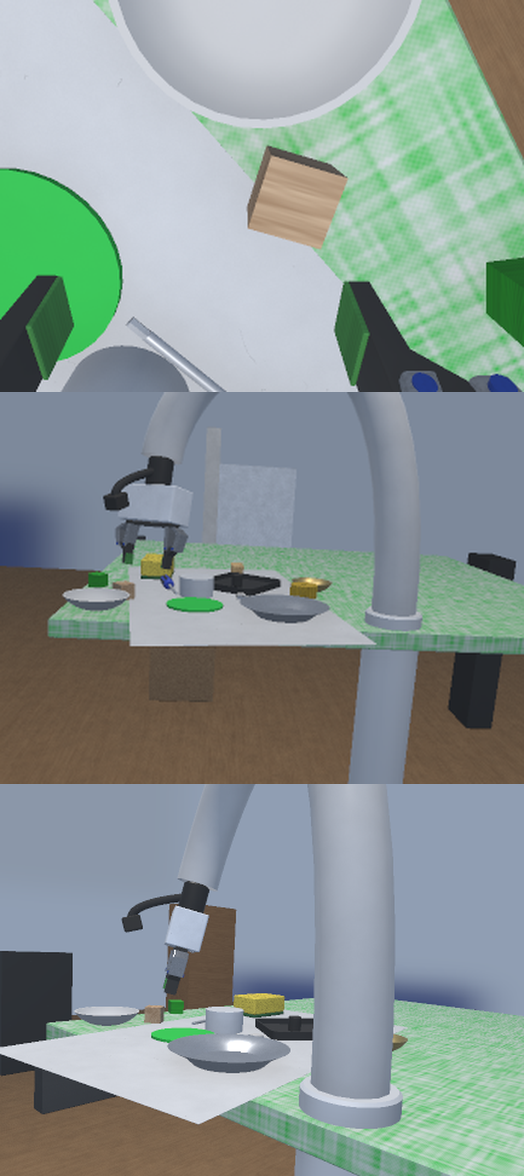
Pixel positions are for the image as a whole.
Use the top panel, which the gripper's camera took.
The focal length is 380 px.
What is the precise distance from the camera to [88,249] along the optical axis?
15.6 cm

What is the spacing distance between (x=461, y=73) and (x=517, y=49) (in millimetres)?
949

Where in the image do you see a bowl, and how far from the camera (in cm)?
(264, 2), 13.5 cm

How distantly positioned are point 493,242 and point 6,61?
0.21 meters

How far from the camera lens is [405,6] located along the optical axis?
12.4cm

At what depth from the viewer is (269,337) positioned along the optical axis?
0.18 meters

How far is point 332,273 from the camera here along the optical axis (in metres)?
0.17

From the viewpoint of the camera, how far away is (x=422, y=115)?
15.3cm

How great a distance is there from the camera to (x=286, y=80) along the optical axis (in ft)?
0.46

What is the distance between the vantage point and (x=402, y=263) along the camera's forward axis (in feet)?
0.56

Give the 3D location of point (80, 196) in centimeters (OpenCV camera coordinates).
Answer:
(-7.7, 0.0, 15.4)

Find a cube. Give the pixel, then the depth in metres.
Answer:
(295, 198), 0.131 metres

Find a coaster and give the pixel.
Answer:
[6,247]

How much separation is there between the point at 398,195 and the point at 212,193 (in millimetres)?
77

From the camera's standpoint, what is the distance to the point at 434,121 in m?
0.15

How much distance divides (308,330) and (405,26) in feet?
0.42

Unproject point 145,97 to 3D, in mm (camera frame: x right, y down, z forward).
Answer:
(-46, -39, 145)
